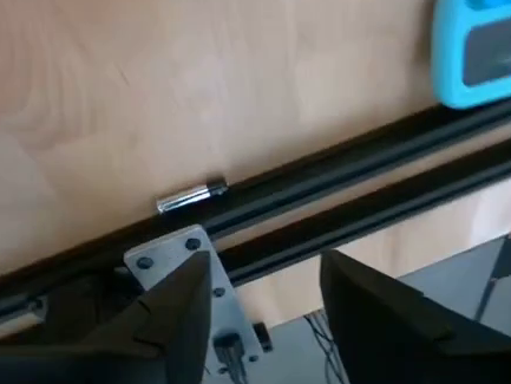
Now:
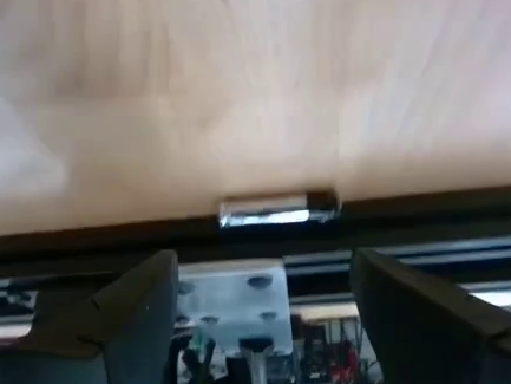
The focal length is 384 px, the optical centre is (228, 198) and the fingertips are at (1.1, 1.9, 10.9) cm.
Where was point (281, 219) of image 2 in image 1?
[195, 199]
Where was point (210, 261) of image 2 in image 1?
[159, 236]
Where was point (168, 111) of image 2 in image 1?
[110, 140]
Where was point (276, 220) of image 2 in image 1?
[192, 200]
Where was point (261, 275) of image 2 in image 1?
[192, 236]
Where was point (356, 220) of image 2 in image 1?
[239, 189]
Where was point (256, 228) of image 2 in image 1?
[182, 208]
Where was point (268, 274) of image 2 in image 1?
[196, 234]
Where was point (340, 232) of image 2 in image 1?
[231, 197]
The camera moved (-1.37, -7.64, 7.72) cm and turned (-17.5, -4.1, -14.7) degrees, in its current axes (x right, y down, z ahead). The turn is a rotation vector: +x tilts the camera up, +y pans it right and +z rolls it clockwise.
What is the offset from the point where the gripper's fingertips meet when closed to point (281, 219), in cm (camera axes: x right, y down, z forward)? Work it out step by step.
Match in image 1: (195, 199)
Lens distortion: small
Corrected for the turn = (195, 199) rotated by (17.5, 4.1, 14.7) degrees = (238, 74)
Parallax in y = 74 - 219 = -145 px
Pixels from centre = 74 - 198 = -124 px
Depth = (focal length * move down - pixels from centre * move ahead) / parallax = (384 * (-7.64) - (-124) * 7.72) / (-145) = (-2933.76 - (-957.28)) / (-145) = -1976.48 / (-145) = 13.6 cm
Right of the camera = (x - centre x) * depth / focal length = (281 - 228) * 13.6 / 384 = 1.9 cm
Down from the camera = (y - centre y) * depth / focal length = (219 - 198) * 13.6 / 384 = 0.7 cm
From the fingertips = (right, down, depth) - fingertips = (1.9, 0.7, 13.6) - (1.1, 1.9, 10.9) = (0.8, -1.2, 2.7) cm
If I closed now, would that point be between the fingertips? no
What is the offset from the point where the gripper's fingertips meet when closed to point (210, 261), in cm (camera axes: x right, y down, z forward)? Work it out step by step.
Match in image 1: (159, 236)
Lens distortion: small
Corrected for the turn = (159, 236) rotated by (17.5, 4.1, 14.7) degrees = (193, 103)
Parallax in y = 103 - 261 = -158 px
Pixels from centre = 103 - 198 = -95 px
Depth = (focal length * move down - pixels from centre * move ahead) / parallax = (384 * (-7.64) - (-95) * 7.72) / (-158) = (-2933.76 - (-733.4)) / (-158) = -2200.36 / (-158) = 13.9 cm
Right of the camera = (x - centre x) * depth / focal length = (210 - 228) * 13.9 / 384 = -0.7 cm
Down from the camera = (y - centre y) * depth / focal length = (261 - 198) * 13.9 / 384 = 2.3 cm
From the fingertips = (right, down, depth) - fingertips = (-0.7, 2.3, 13.9) - (1.1, 1.9, 10.9) = (-1.8, 0.4, 3.0) cm
If I closed now, would that point be between the fingertips? no
